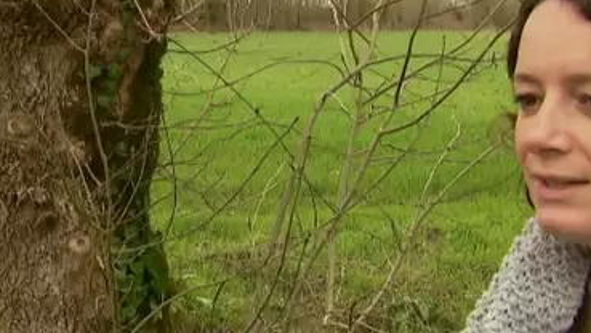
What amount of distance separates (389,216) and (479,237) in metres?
0.34

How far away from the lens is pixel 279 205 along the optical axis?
1.92m

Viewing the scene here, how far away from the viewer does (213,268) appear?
217 centimetres

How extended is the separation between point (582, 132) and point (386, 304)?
1.45 meters

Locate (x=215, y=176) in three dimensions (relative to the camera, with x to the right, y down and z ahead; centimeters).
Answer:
(-21, 3, 223)

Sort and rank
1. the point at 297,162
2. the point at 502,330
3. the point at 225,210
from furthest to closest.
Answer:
the point at 225,210, the point at 297,162, the point at 502,330

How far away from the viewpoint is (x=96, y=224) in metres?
1.72

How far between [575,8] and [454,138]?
53.1 inches

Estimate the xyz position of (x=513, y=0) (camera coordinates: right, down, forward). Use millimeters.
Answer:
(446, -340, 1720)

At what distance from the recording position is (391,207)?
2271mm

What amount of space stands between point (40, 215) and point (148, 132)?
0.31 meters

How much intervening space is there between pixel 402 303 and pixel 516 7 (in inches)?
35.3

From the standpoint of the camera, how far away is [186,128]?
6.93ft

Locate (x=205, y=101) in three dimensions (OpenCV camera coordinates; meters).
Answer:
(-0.23, -0.17, 2.17)

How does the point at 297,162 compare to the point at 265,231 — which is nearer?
the point at 297,162

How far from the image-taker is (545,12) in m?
0.86

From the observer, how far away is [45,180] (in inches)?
73.6

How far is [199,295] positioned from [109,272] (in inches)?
19.2

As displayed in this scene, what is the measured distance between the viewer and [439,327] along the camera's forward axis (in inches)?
89.4

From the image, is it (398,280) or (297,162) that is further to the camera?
(398,280)

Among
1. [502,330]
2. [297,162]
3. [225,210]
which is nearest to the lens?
[502,330]

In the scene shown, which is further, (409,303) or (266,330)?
(409,303)

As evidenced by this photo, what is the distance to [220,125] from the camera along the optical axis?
2.05 m
